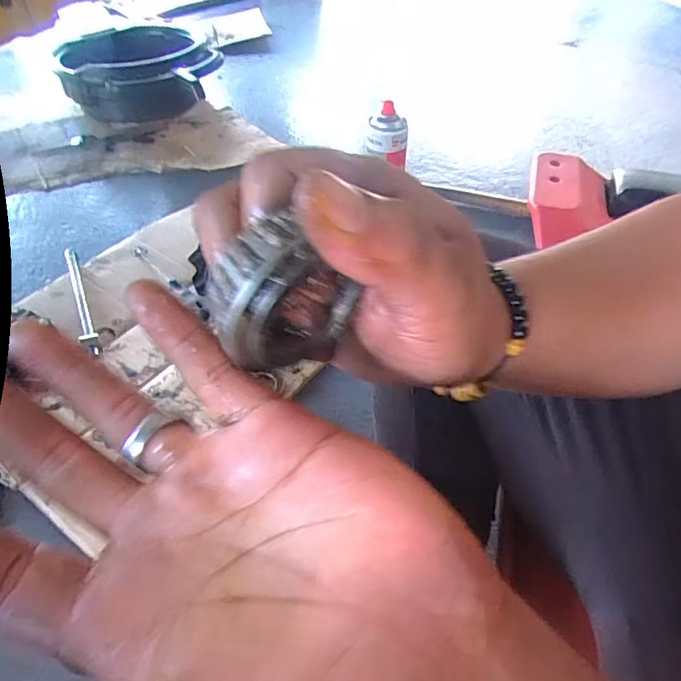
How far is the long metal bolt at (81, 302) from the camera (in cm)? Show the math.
Endpoints: (65, 250), (94, 355)
True size ≈ 16.9 cm
Size in the image = √((94 - 65)² + (355 - 250)²) = 109 px
Focal length ≈ 520 px
Depth = focal length · true size / size in the image = 520 · 16.9 / 109 = 80.6 cm
